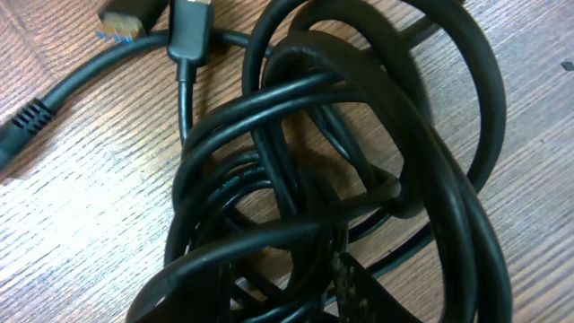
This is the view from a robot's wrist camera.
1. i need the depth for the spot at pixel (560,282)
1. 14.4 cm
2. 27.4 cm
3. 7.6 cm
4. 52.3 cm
1. 14.4 cm
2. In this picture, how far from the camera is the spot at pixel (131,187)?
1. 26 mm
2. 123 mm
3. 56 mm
2. 123 mm
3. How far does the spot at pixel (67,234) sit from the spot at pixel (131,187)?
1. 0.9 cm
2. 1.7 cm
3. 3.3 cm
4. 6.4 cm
3. 3.3 cm
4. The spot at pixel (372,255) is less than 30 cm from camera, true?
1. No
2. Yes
2. Yes
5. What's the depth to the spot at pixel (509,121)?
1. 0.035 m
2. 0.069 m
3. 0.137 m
3. 0.137 m
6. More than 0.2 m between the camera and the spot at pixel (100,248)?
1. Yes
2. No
2. No
